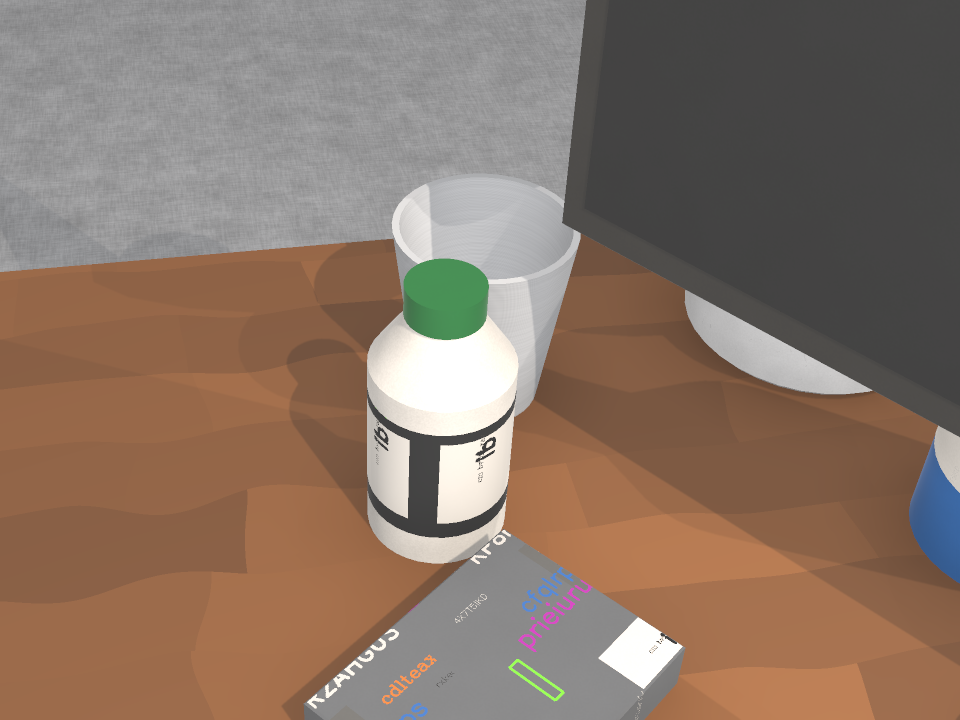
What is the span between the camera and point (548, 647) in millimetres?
485

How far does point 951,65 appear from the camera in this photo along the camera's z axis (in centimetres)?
36.1

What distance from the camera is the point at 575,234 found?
1.850ft

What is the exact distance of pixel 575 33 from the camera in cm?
245.4

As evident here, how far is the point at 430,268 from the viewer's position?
0.492m

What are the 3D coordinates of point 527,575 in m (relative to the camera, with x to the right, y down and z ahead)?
(0.017, 0.079, 0.509)

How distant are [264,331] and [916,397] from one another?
322mm

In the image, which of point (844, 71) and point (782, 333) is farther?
point (782, 333)

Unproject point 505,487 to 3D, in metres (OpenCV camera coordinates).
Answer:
(0.010, 0.050, 0.540)

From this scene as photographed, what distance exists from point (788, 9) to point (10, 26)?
2226 millimetres

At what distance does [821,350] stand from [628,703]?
0.447 ft

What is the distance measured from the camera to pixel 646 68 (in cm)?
43.0

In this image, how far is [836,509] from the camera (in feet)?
1.883

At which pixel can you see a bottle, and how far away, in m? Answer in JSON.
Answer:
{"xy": [440, 417], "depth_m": 0.490}

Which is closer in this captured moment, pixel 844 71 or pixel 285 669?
pixel 844 71

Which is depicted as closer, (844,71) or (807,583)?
(844,71)

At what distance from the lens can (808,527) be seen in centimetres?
56.5

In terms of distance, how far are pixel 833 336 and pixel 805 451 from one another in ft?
0.584
